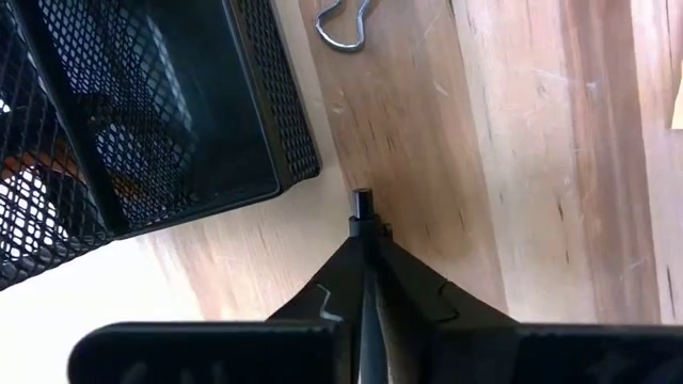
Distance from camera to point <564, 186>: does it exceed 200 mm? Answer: No.
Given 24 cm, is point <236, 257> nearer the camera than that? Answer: Yes.
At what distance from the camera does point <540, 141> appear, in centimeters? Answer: Approximately 10.1 cm.
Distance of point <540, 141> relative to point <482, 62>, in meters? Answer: Approximately 0.029 m.
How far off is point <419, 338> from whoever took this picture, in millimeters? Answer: Approximately 63 mm.
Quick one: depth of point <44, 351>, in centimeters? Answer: Approximately 15.0 cm.
